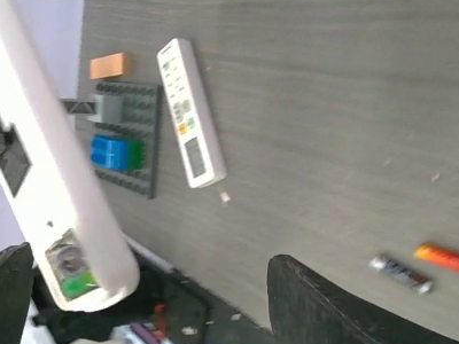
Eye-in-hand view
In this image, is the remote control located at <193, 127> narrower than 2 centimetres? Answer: No
